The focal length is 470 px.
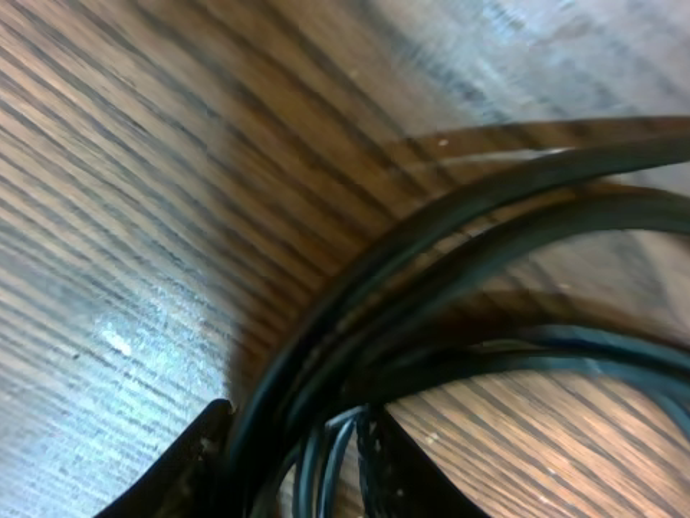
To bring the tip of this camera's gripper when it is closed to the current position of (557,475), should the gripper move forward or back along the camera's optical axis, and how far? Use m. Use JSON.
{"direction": "forward", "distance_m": 0.018}

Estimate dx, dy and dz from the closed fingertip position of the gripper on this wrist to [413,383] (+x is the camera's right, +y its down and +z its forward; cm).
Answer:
(2.4, -0.9, 0.1)

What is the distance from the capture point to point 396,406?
0.333 feet

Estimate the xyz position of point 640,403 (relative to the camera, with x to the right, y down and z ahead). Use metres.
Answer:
(0.063, 0.031, 0.106)

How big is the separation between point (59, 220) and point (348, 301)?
56 mm

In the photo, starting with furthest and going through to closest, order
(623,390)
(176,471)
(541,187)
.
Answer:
(623,390)
(541,187)
(176,471)

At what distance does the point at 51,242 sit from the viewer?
82 mm

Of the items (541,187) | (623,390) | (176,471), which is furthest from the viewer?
(623,390)

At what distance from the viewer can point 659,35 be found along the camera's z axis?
77 millimetres

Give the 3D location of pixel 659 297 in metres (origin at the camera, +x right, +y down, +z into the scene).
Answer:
(0.060, 0.007, 0.095)

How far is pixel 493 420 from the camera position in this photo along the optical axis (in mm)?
105

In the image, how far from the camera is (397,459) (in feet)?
0.228

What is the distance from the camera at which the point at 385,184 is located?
8.3 centimetres

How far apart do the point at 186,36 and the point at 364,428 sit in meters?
0.075

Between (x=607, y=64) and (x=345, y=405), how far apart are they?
0.076 meters

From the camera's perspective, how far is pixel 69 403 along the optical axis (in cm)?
9.6

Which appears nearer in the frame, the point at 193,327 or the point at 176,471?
the point at 176,471

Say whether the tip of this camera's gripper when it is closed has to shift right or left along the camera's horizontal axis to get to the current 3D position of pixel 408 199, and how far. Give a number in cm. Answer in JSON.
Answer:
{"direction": "right", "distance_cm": 2.1}

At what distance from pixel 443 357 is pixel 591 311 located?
30 millimetres

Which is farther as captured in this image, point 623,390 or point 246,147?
point 623,390

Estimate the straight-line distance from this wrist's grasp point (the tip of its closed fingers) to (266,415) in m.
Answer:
0.006

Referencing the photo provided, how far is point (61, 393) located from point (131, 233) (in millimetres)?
42

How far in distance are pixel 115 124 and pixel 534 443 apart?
10.8 centimetres

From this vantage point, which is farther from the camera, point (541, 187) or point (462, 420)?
point (462, 420)

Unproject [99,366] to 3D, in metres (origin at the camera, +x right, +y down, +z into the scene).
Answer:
(-0.051, 0.022, 0.093)

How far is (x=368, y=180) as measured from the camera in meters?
0.082

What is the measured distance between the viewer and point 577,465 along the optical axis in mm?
112
